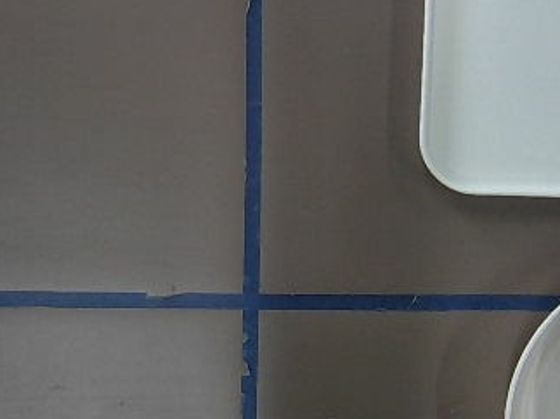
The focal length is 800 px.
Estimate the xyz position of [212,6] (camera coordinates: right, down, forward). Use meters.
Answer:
(-0.041, -0.123, 0.492)

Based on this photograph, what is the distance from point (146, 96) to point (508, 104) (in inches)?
8.65

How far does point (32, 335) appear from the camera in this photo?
0.484m

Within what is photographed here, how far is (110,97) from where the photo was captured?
489 mm

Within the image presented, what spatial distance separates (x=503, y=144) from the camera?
498mm

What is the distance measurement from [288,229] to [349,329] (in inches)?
2.86

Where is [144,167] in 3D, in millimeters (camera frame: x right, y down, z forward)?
(-82, -26, 489)

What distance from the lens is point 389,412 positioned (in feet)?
1.625

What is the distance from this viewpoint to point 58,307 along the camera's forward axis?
486 mm

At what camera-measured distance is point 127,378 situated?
19.18 inches

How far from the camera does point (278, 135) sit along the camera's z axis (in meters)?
0.493

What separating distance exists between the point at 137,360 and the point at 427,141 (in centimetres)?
22.1

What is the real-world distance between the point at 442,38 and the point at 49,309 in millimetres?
290

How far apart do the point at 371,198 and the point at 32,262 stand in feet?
0.694

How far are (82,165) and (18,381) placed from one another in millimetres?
139

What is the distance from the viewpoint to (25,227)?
485 millimetres

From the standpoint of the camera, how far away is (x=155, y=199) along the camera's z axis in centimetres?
48.9

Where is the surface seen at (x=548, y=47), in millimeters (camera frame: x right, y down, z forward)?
(162, -98, 501)
